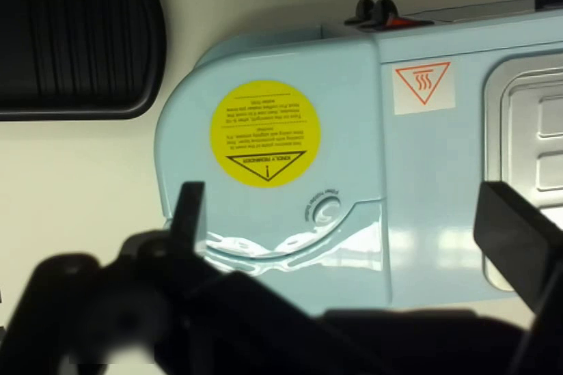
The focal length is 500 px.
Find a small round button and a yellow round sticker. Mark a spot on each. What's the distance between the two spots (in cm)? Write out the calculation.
Small round button: pixel (326, 211), depth ≈ 30.5 cm
Yellow round sticker: pixel (264, 134), depth ≈ 29.5 cm
Gap in the image plane ≈ 6.0 cm
Depth gap = 30.5 − 29.5 = 1.0 cm
Distance = √(gap in the image plane² + depth gap²) = √(6.0² + 1.0²) = 6.1 cm
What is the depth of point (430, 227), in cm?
30.9
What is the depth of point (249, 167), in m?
0.301
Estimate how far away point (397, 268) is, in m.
0.316
